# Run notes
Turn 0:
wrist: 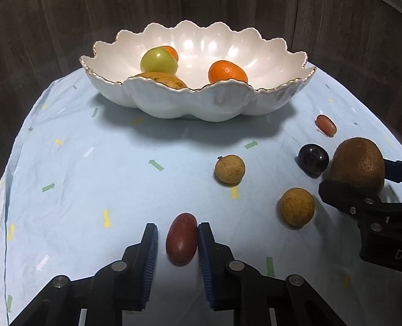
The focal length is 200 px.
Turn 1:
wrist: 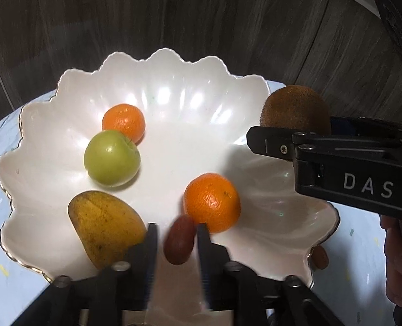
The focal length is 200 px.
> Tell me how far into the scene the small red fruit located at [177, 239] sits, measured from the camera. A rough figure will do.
about 4 in
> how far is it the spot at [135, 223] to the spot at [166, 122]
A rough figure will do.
about 5 in
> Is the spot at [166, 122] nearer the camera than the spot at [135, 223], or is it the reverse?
the spot at [135, 223]
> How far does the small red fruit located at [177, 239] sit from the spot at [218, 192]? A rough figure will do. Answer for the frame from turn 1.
about 2 in
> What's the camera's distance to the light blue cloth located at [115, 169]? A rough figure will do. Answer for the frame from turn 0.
about 6 in
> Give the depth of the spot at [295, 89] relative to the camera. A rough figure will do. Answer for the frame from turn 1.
about 5 in
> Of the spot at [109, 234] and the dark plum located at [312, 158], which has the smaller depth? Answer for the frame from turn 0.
the spot at [109, 234]
